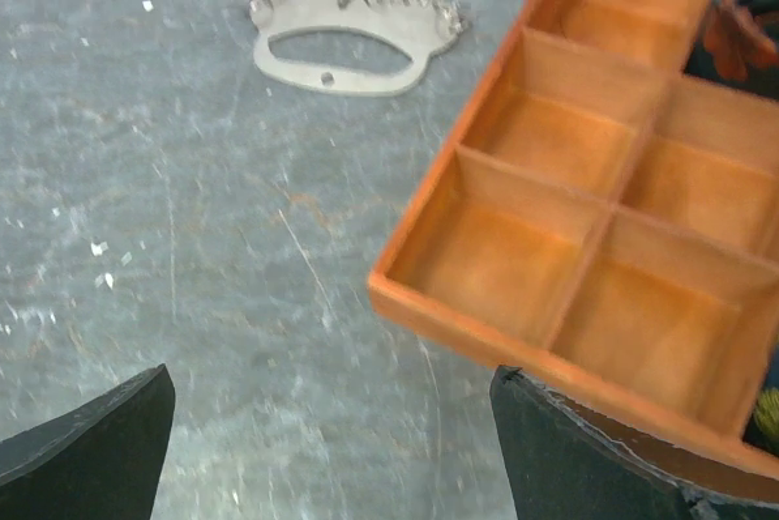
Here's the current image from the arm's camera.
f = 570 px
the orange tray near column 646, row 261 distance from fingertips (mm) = 224
